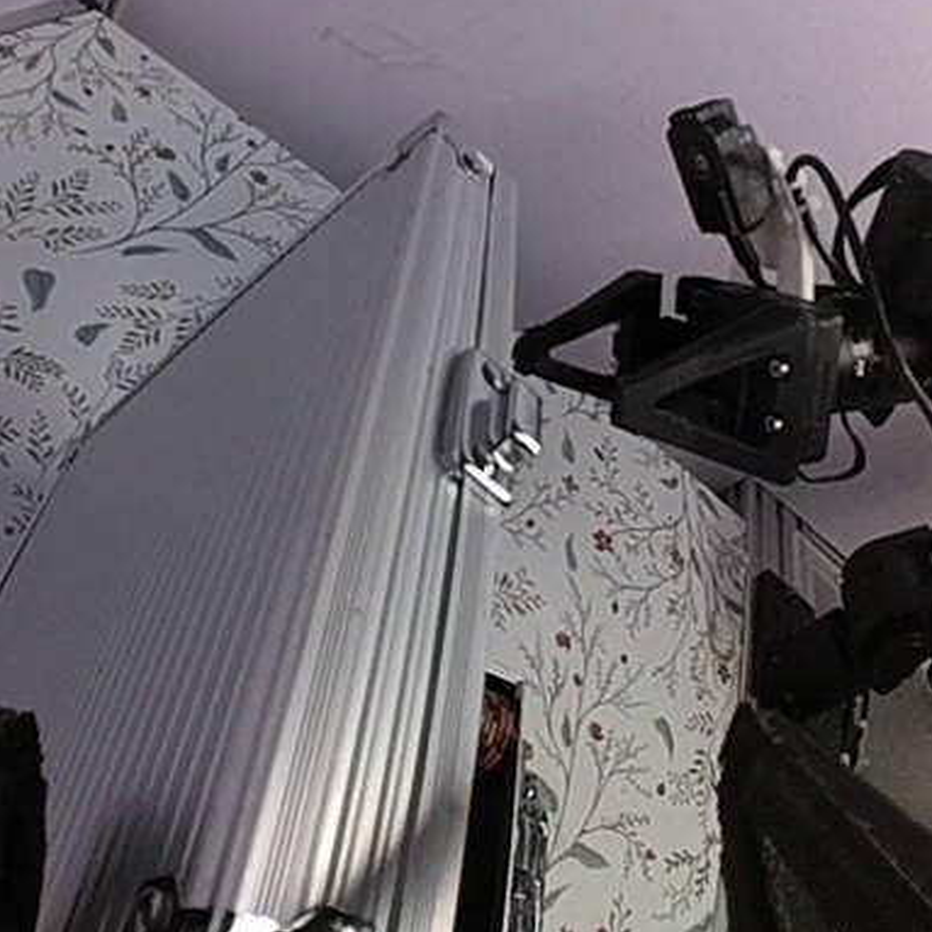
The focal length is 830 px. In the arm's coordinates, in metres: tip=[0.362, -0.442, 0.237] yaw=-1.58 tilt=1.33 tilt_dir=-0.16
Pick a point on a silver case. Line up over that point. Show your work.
Silver case: pixel (232, 619)
Going straight down, the gripper lands at: (381, 766)
Offset right in the picture ≈ -0.018 m
Offset up in the picture ≈ 0.020 m
Picture right, in the arm's axes = (cos(yaw), sin(yaw)) = (cos(-1.58), sin(-1.58)) = (-0.009, -1.000)
Picture up, in the arm's axes = (-sin(yaw), cos(yaw)) = (1.000, -0.009)
Move = offset right × picture right + offset up × picture up = -0.018 × (-0.009, -1.000) + 0.020 × (1.000, -0.009) = (0.020, 0.018) m
New position = tip + move = (0.362, -0.442) + (0.020, 0.018) = (0.382, -0.424) m
Distance to move = √(0.020² + 0.018²) = 0.027 m
Lined up already (within 0.02 m)? 0.027 ≥ 0.02, so no
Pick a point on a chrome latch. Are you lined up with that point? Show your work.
Chrome latch: pixel (492, 436)
Going straight down, the gripper lands at: (381, 766)
Offset right in the picture ≈ 0.015 m
Offset up in the picture ≈ 0.054 m
Picture right, in the arm's axes = (cos(yaw), sin(yaw)) = (cos(-1.58), sin(-1.58)) = (-0.009, -1.000)
Picture up, in the arm's axes = (-sin(yaw), cos(yaw)) = (1.000, -0.009)
Move = offset right × picture right + offset up × picture up = 0.015 × (-0.009, -1.000) + 0.054 × (1.000, -0.009) = (0.054, -0.015) m
New position = tip + move = (0.362, -0.442) + (0.054, -0.015) = (0.416, -0.457) m
Distance to move = √(0.054² + (-0.015)²) = 0.056 m
Lined up (within 0.02 m)? 0.056 ≥ 0.02, so no
